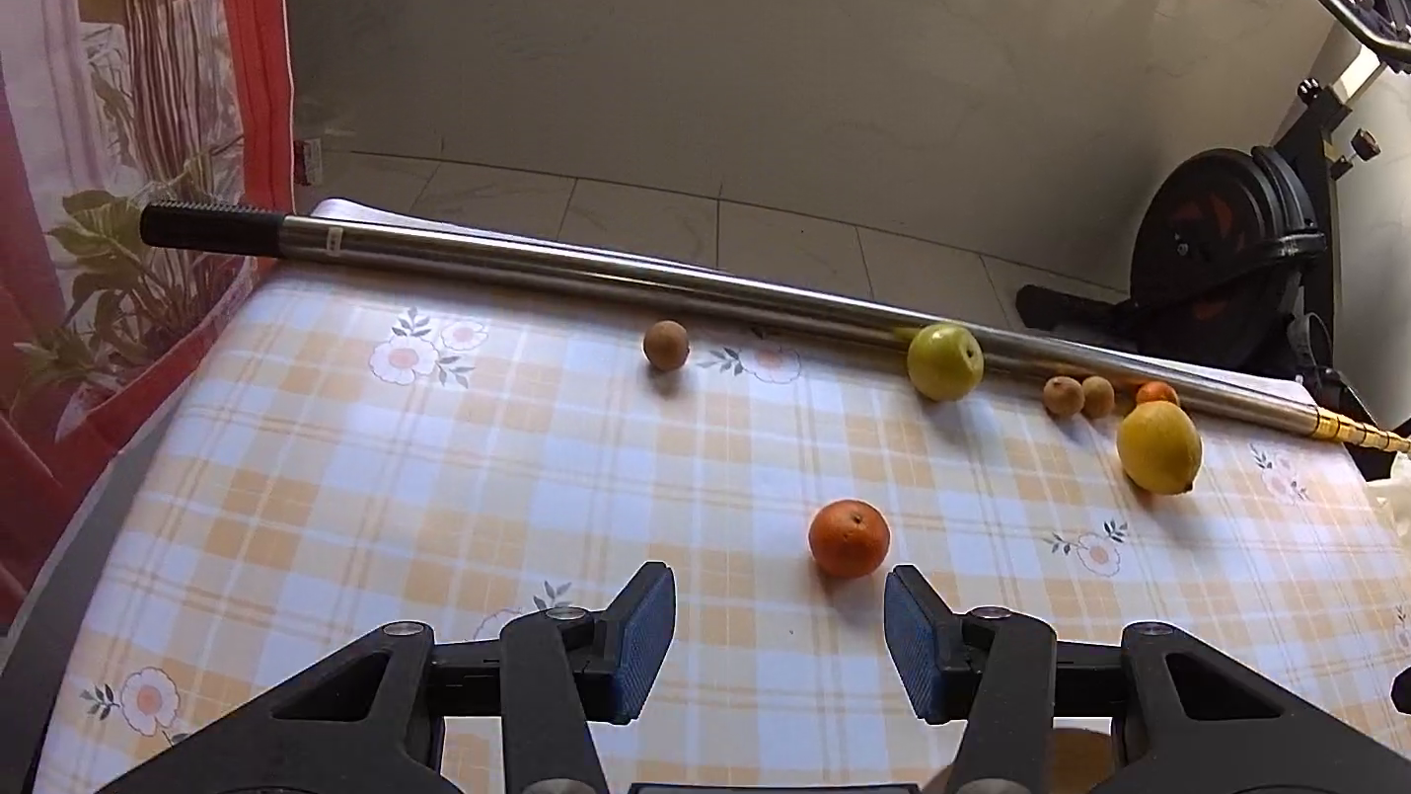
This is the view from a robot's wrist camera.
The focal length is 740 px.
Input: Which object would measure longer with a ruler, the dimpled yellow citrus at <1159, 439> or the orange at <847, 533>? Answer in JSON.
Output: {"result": "dimpled yellow citrus"}
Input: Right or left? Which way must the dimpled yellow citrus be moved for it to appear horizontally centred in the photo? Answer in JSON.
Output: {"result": "left"}
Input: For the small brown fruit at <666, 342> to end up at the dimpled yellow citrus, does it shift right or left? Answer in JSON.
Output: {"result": "right"}
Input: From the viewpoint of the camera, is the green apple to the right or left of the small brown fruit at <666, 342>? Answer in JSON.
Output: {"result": "right"}
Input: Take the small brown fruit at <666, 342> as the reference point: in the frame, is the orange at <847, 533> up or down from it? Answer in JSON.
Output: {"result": "down"}
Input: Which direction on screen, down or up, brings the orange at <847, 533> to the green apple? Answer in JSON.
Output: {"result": "up"}
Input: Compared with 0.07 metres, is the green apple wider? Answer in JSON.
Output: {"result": false}
